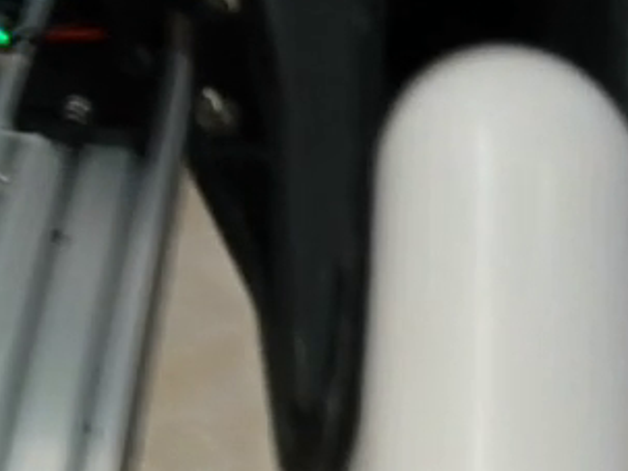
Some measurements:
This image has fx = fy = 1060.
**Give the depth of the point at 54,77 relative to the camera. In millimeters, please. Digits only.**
488

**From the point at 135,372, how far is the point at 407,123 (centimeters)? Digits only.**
32.9

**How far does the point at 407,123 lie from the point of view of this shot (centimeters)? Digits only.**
9.5

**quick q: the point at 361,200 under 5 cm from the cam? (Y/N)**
N

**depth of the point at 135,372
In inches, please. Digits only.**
16.1

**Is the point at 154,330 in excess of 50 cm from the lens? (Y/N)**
N

